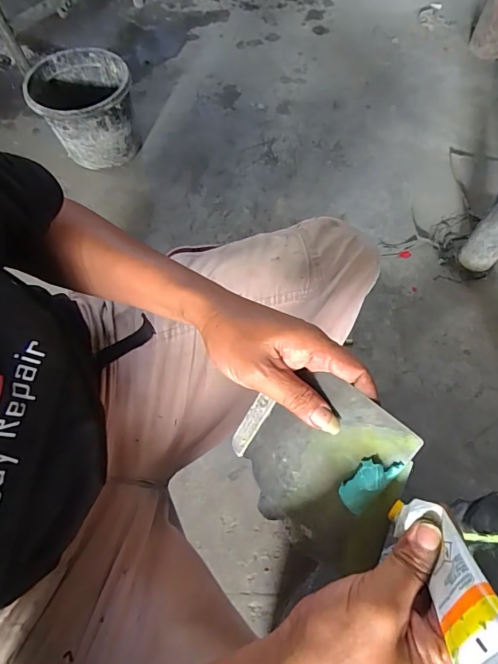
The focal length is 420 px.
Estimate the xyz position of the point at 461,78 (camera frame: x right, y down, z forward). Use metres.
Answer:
(0.628, -0.749, 1.151)

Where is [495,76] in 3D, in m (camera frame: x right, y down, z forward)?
(0.730, -0.758, 1.148)

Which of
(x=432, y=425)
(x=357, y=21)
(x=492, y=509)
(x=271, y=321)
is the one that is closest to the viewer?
(x=271, y=321)

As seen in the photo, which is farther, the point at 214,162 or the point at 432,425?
the point at 214,162

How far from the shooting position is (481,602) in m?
0.219

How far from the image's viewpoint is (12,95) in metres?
1.273

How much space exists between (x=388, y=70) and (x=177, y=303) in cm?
121.2

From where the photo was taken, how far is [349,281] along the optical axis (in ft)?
1.798

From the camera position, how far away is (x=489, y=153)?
41.55 inches

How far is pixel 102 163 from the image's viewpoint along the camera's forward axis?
103.3 cm

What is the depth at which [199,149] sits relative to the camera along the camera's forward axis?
1105 mm

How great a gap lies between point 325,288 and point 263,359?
26.0 cm

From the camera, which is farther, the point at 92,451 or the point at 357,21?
the point at 357,21

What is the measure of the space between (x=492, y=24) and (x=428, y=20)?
0.223 meters

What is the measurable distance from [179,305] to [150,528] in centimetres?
25.3

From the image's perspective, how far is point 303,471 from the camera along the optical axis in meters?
0.332

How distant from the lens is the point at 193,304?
33.4 centimetres

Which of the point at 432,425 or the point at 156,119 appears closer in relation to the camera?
the point at 432,425

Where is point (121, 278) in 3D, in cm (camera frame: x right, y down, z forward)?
(-11.3, -4.9, 38.0)

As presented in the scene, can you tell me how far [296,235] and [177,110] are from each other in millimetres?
831

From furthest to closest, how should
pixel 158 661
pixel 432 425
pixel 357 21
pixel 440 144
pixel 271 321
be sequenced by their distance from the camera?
pixel 357 21 → pixel 440 144 → pixel 432 425 → pixel 158 661 → pixel 271 321

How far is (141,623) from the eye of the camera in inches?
15.83

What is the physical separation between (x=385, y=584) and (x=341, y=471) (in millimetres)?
80
